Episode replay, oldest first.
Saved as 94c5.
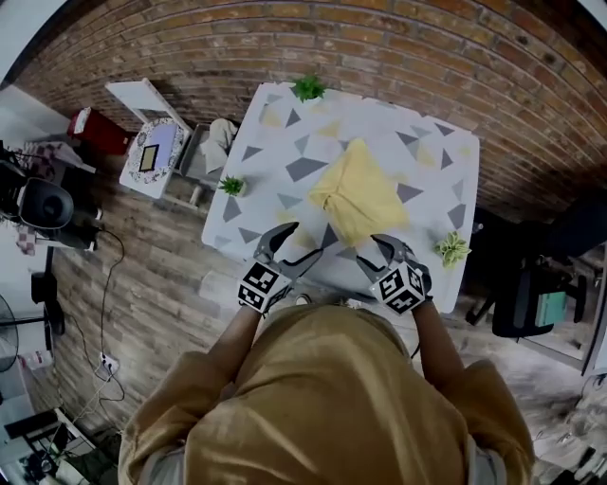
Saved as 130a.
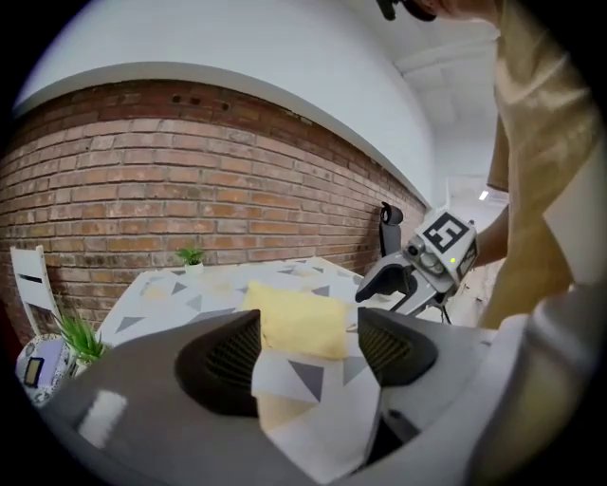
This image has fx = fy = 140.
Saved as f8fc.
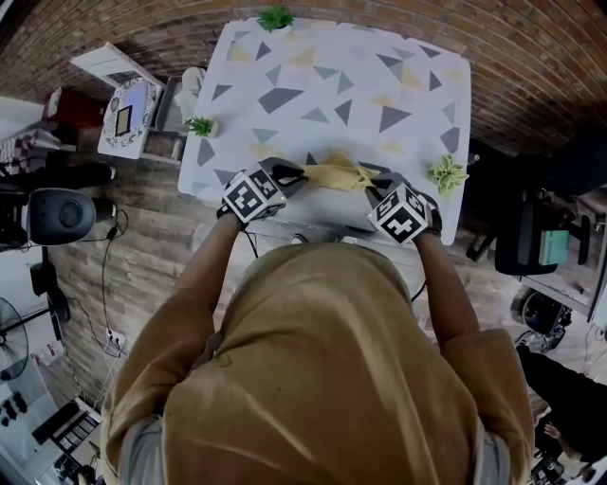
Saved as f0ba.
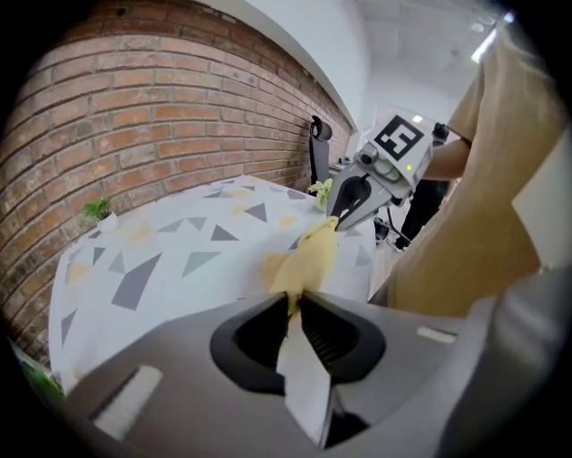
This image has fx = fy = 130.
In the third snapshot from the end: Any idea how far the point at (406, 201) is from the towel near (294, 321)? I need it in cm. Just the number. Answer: 177.1
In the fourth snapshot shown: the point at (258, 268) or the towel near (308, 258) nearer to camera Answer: towel near (308, 258)
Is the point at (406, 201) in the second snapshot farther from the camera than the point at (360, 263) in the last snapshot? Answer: yes
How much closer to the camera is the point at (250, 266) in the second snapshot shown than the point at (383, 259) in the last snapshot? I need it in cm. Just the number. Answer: 79.4
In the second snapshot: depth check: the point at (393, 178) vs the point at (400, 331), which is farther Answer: point at (393, 178)
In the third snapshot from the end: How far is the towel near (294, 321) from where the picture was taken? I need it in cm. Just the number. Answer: 28.2
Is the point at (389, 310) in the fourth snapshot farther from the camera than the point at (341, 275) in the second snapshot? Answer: no
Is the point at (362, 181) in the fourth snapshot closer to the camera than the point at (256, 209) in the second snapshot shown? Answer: yes
